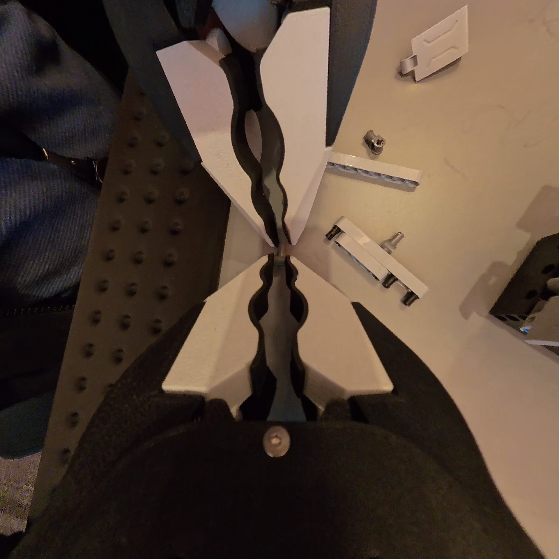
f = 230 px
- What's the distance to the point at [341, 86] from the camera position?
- 0.086 meters
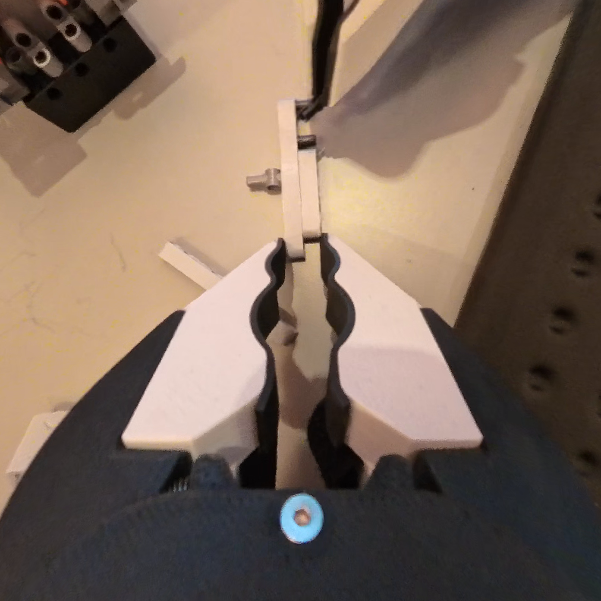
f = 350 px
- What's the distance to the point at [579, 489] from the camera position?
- 0.058 meters
